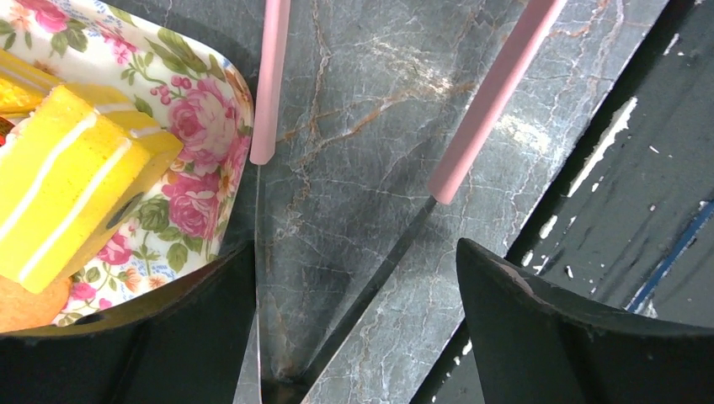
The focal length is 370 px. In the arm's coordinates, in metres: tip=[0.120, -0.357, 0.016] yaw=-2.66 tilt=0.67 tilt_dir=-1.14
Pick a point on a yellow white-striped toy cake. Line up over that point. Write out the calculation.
Yellow white-striped toy cake: at (67, 180)
Going straight down, the gripper lands at: (357, 243)
Offset right in the image ≈ -0.091 m
Offset up in the image ≈ 0.034 m
Image right, in the arm's axes = (cos(yaw), sin(yaw)) = (cos(-2.66), sin(-2.66)) = (-0.886, -0.463)
Image up, in the arm's axes = (-sin(yaw), cos(yaw)) = (0.463, -0.886)
Move = offset right * image right + offset up * image up = -0.091 * (-0.886, -0.463) + 0.034 * (0.463, -0.886) = (0.096, 0.012) m
New position = tip + move = (0.120, -0.357) + (0.096, 0.012) = (0.216, -0.345) m
Length of the move = sqrt(0.096^2 + 0.012^2) = 0.097 m
Lined up already (within 0.02 m)? 0.097 >= 0.02, so no
